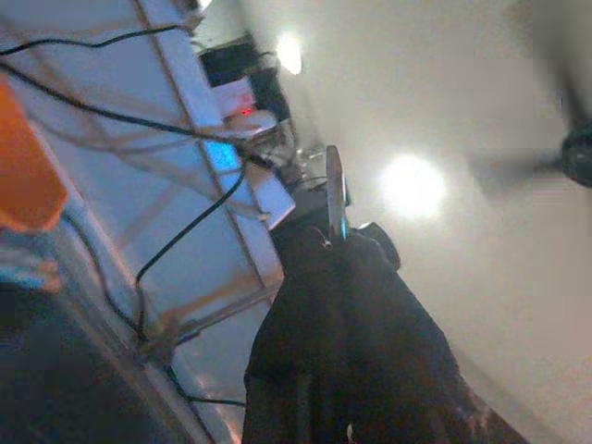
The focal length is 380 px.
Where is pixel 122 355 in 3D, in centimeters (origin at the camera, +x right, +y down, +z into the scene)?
(-21.9, 16.4, 46.3)

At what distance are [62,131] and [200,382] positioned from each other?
42.6cm

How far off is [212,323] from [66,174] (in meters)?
0.26

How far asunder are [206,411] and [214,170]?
1.365ft

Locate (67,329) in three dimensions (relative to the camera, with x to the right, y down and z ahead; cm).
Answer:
(-24.8, 11.4, 39.8)

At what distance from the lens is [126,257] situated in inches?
19.10

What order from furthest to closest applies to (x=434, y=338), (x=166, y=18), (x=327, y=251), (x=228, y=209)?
(x=228, y=209)
(x=166, y=18)
(x=327, y=251)
(x=434, y=338)

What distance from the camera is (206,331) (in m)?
0.58

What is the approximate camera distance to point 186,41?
0.41 meters

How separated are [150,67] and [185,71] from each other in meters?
0.04

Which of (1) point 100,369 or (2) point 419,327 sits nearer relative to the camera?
(2) point 419,327

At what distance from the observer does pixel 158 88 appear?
1.382 feet

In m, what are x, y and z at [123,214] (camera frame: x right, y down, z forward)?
(-0.221, -0.013, 0.469)

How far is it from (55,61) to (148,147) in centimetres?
12.2

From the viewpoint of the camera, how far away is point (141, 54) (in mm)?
403

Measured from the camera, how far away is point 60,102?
15.76 inches

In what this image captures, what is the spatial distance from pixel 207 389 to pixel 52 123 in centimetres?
45.9

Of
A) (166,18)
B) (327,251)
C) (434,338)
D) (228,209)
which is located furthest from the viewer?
(228,209)

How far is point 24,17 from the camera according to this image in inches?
14.09

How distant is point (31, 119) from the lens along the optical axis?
401mm

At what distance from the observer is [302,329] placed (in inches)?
2.57

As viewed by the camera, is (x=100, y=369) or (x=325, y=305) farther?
(x=100, y=369)

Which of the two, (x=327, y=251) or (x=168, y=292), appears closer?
(x=327, y=251)
